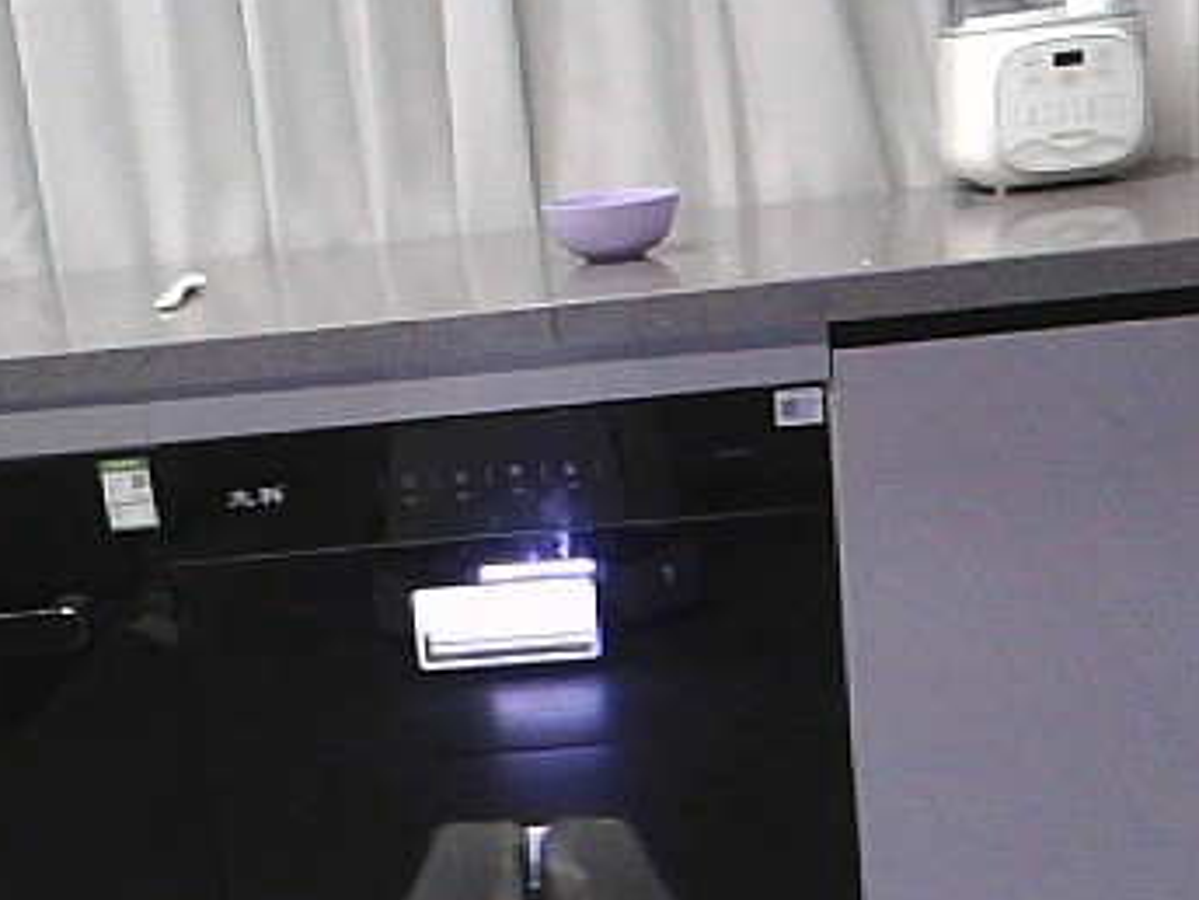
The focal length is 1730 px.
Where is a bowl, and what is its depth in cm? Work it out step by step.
Location: (604, 225)
Opposite edges: (548, 225), (670, 225)
Apparent size = 670 - 548 = 122 px
Actual size ≈ 11.8 cm
Depth = focal length × actual size / apparent size = 1730 × 11.8 / 122 = 167.3 cm
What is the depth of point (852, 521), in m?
1.443
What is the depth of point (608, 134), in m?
2.019
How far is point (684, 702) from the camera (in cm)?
150.3
